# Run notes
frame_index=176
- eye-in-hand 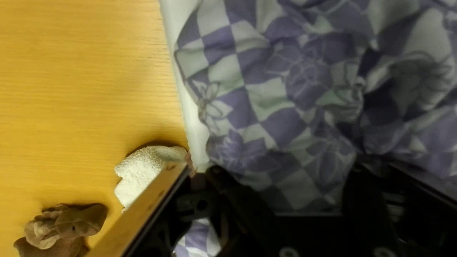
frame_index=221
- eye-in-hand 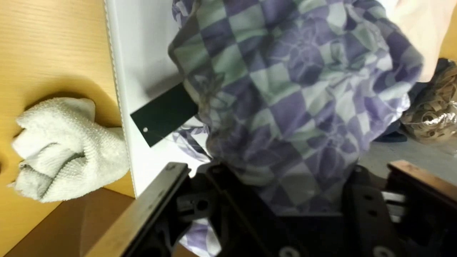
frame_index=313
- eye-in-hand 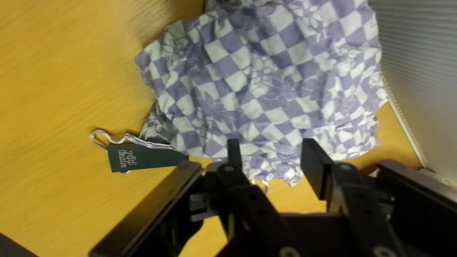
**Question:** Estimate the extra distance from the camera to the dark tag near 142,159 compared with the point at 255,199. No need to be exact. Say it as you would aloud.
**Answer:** two hundred thirty-nine millimetres

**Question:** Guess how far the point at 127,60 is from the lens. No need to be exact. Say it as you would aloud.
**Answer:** two hundred eighty-six millimetres

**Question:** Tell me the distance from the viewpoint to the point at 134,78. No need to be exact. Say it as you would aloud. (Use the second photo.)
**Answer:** two hundred nineteen millimetres

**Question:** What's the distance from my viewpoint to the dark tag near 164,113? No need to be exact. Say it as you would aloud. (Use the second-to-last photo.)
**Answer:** two hundred twenty-three millimetres

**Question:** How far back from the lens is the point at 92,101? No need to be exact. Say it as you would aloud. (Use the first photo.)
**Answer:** three hundred forty-five millimetres

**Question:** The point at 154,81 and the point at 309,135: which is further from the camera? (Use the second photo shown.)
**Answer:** the point at 154,81

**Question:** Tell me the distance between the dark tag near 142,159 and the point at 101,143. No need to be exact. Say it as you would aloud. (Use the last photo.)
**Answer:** fifty-three millimetres

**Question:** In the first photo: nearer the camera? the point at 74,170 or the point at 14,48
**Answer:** the point at 14,48

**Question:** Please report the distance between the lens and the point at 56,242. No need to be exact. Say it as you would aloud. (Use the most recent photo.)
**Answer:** three hundred seventy-nine millimetres

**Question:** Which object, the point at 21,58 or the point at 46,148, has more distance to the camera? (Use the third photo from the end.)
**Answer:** the point at 46,148

